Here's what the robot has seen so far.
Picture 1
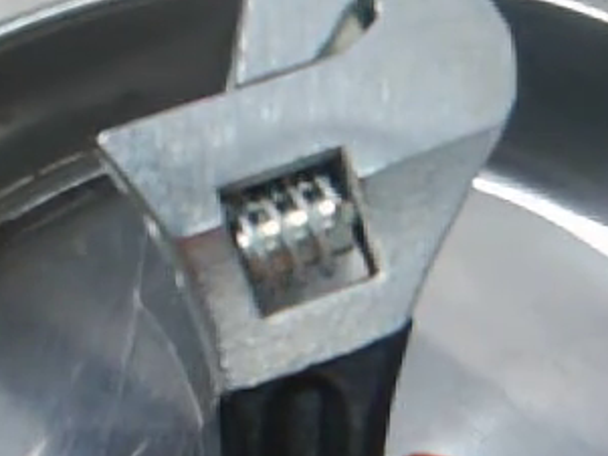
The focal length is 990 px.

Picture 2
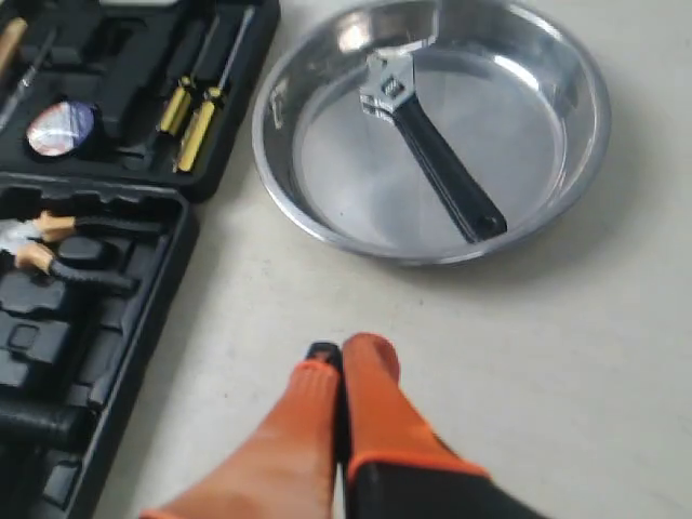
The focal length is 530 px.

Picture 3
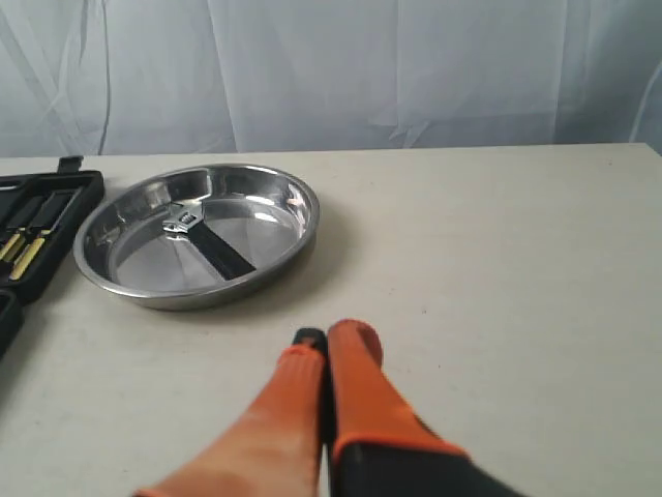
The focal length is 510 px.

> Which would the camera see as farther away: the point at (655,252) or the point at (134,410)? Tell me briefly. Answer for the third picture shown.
The point at (655,252) lies farther out.
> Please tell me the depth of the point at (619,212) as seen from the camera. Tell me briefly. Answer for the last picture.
Estimated at 528 mm.
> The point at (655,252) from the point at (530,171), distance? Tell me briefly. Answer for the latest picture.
Roughly 174 mm in a straight line.
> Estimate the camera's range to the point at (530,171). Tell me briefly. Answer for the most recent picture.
Its depth is about 609 mm.
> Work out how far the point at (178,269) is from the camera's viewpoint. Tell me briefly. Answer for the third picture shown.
Estimated at 490 mm.
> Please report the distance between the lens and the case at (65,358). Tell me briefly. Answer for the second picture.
The depth is 321 mm.
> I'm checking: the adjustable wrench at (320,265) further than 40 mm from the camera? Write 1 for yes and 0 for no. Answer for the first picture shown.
1
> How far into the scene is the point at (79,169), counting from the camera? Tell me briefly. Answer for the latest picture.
641 mm from the camera.
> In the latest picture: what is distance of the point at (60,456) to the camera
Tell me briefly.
Estimated at 331 mm.
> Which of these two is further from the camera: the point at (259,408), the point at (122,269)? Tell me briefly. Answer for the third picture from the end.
The more distant is the point at (122,269).
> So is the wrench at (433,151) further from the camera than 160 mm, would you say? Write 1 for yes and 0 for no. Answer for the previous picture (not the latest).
1
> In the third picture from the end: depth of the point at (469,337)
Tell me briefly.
Around 176 mm.
